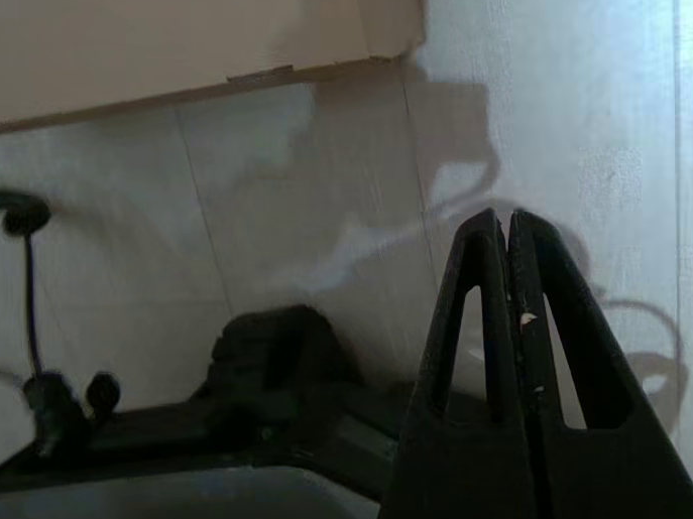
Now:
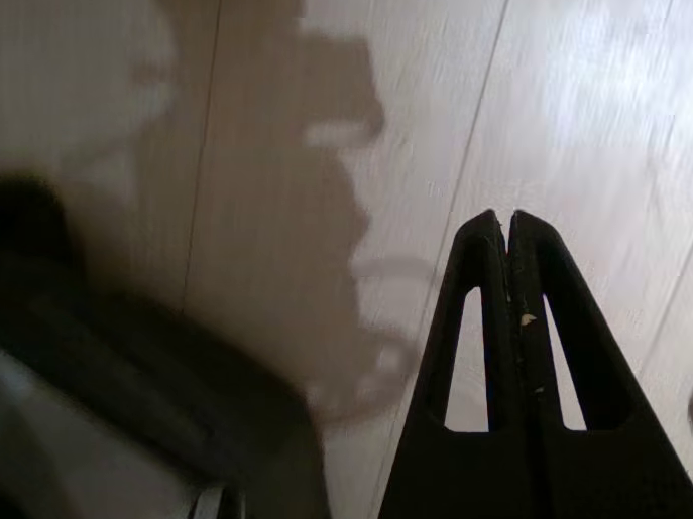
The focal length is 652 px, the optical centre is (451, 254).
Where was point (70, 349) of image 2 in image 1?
[379, 463]
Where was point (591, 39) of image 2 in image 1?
out of view
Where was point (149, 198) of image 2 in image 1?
[394, 293]
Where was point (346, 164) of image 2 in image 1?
[556, 215]
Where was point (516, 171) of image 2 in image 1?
out of view
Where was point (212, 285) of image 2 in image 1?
[467, 356]
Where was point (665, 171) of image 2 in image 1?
out of view
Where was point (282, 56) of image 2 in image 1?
[473, 132]
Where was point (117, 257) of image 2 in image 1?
[381, 351]
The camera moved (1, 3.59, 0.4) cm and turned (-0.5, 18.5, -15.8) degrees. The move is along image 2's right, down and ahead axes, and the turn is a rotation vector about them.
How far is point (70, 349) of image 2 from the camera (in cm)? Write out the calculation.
In image 1: (379, 463)
Lens distortion: small
With the camera's turn undone = (379, 463) rotated by (0.5, -18.5, 15.8) degrees = (91, 418)
Shift in y = 418 − 349 = 69 px
Pixels from centre = 418 − 254 = 164 px
Depth = (focal length × move down − pixels from centre × move ahead) ÷ shift = (652 × 3.59 − 164 × 0.4) ÷ 69 = (2340.68 − 65.6) ÷ 69 = 2275.08 ÷ 69 = 33.0 cm
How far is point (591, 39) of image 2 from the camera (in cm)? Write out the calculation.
In image 1: out of view, so can't triangulate
Depth by eye ≈ 51.5 cm
